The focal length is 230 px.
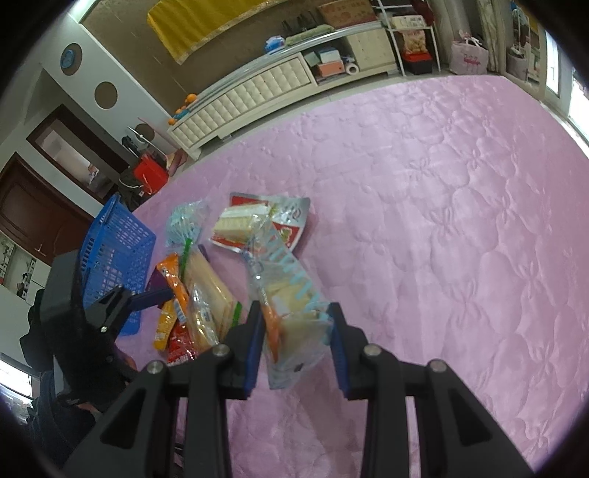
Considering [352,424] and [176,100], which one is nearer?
[352,424]

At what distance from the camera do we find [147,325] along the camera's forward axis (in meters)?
0.296

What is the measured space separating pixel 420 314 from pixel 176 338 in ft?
0.837

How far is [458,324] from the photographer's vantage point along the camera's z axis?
13.4 cm

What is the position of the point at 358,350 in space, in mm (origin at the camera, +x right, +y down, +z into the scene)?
(25, 40, 80)

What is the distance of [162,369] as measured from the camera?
62mm

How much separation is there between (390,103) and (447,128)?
0.114 metres

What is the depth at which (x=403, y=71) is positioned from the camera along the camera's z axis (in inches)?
38.80

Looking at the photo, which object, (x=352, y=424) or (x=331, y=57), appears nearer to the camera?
(x=352, y=424)

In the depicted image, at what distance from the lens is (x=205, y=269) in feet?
0.750

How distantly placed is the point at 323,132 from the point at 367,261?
0.229 metres

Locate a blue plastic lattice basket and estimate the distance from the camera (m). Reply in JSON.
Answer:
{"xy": [115, 254], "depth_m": 0.285}

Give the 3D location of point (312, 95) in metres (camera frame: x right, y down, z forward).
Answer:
(0.114, -1.055, 1.282)

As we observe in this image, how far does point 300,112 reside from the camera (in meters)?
1.236

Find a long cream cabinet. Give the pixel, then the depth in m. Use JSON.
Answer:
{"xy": [257, 96], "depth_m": 1.231}

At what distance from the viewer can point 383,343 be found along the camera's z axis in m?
0.158

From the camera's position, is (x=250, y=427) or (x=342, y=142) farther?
(x=342, y=142)

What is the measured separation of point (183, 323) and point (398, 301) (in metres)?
0.220

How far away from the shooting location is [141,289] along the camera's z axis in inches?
12.99
